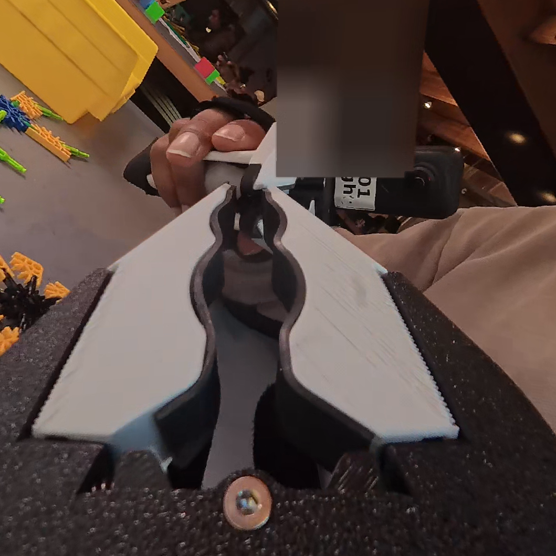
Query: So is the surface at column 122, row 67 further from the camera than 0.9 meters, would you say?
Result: No
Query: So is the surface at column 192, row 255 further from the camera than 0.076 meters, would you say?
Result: Yes
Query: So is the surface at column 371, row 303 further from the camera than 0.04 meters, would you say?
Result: Yes
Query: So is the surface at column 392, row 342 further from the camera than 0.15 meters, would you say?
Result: No
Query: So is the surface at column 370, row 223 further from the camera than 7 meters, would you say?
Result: No
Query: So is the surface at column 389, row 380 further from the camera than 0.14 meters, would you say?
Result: No
